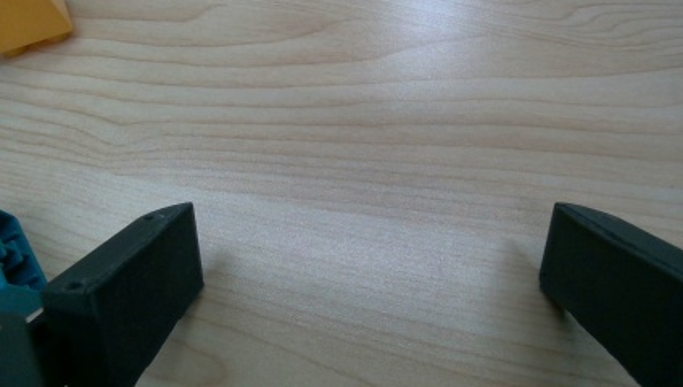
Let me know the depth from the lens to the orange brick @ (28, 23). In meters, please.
0.126
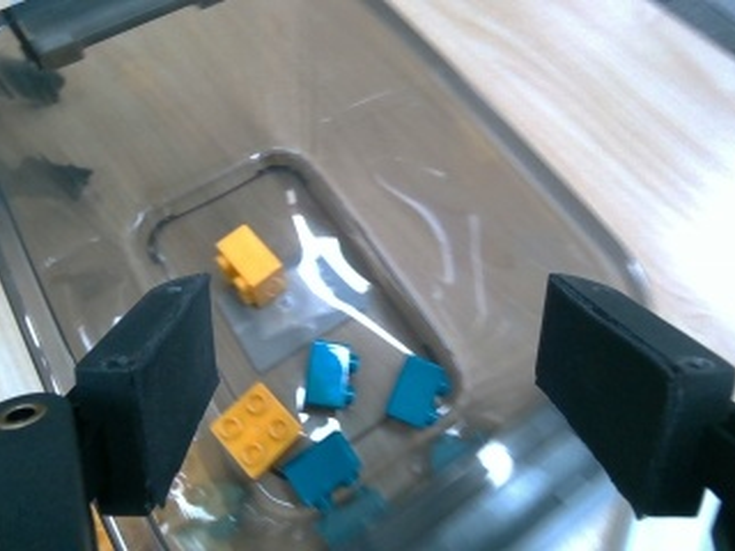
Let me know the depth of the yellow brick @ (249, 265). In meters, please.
0.246
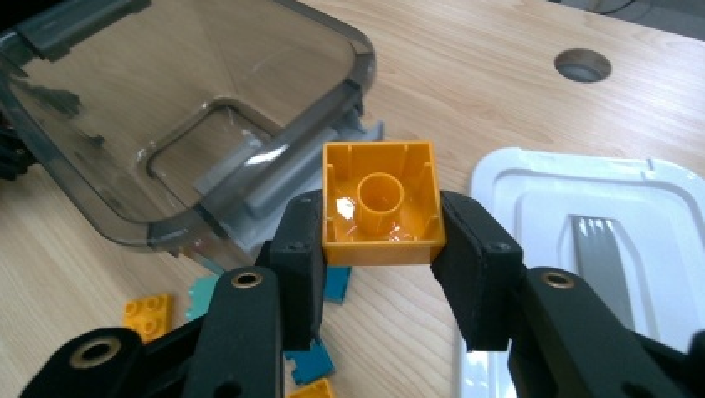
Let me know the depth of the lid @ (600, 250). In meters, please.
0.243
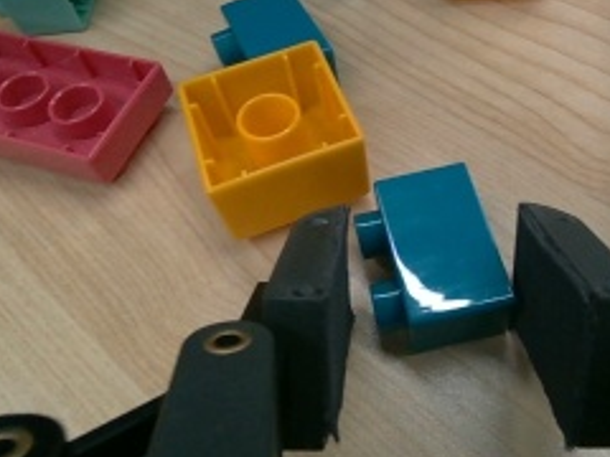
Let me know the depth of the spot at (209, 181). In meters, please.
0.111
